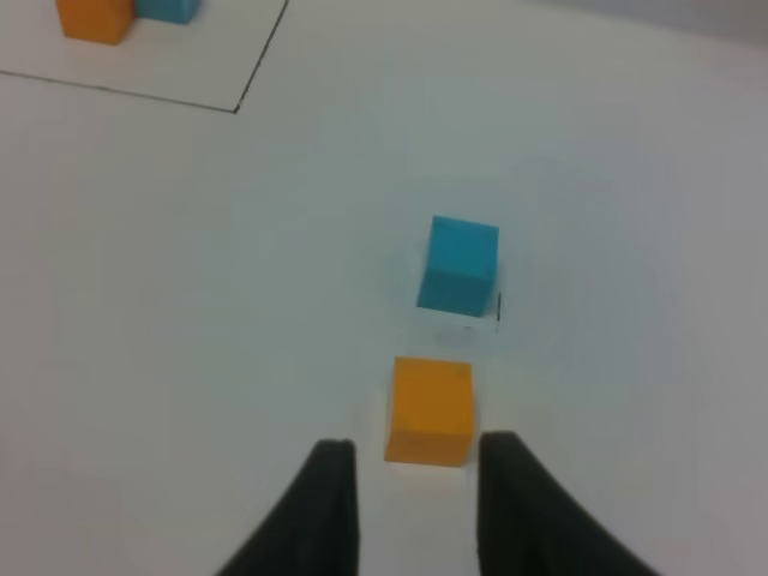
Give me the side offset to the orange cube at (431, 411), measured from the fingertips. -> right by 2.5 cm
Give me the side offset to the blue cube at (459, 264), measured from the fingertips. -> right by 4.7 cm
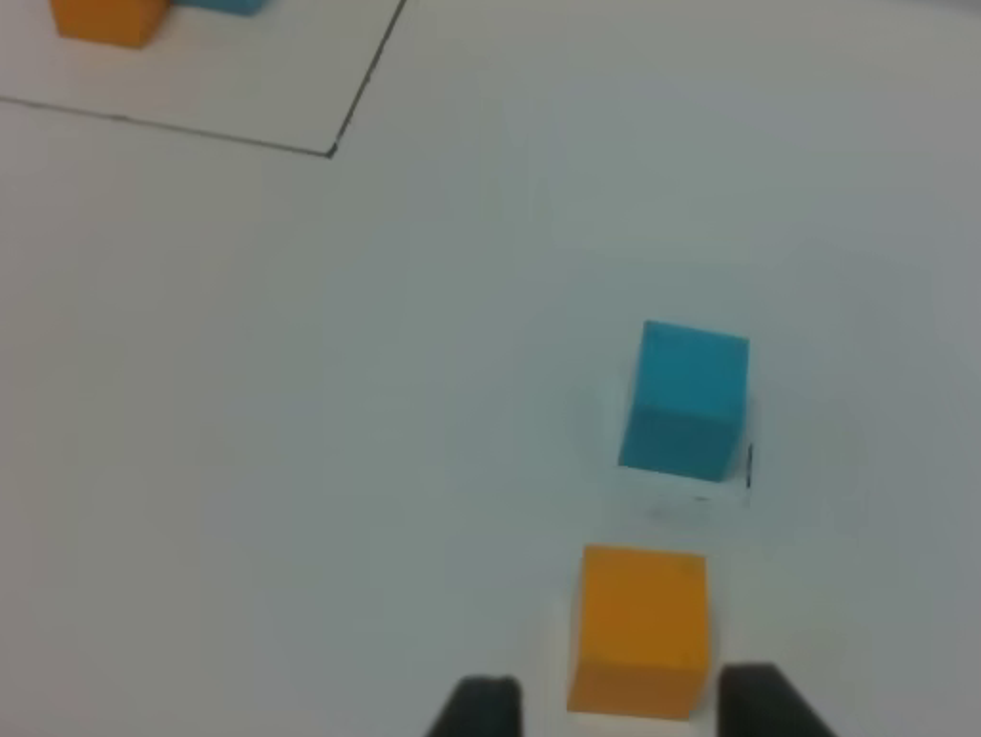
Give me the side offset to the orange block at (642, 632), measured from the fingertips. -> right by 2.5 cm
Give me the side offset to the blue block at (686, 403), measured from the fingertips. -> right by 4.7 cm
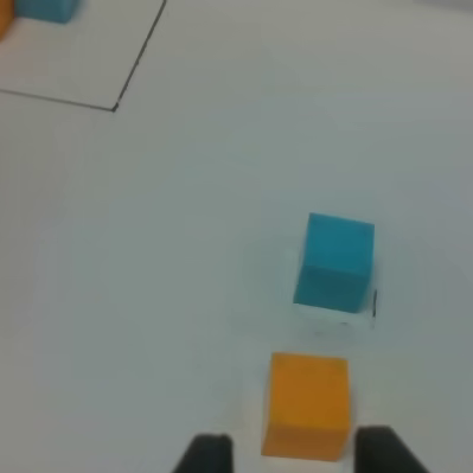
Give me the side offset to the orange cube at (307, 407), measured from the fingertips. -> right by 2.5 cm
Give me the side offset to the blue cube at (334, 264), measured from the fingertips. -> right by 4.7 cm
